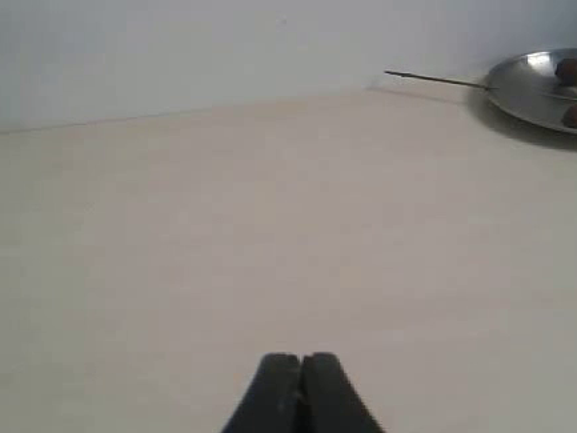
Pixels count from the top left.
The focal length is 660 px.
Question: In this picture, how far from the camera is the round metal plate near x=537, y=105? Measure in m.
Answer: 0.615 m

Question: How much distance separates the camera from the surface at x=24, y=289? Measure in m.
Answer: 0.440 m

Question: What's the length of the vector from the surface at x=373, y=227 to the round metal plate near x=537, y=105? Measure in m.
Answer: 0.246 m

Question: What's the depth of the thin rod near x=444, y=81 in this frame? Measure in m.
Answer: 0.645 m

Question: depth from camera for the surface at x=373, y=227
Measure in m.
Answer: 0.477 m

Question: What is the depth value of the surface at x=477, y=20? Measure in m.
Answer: 0.647 m

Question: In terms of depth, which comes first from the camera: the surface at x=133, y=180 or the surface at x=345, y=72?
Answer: the surface at x=133, y=180

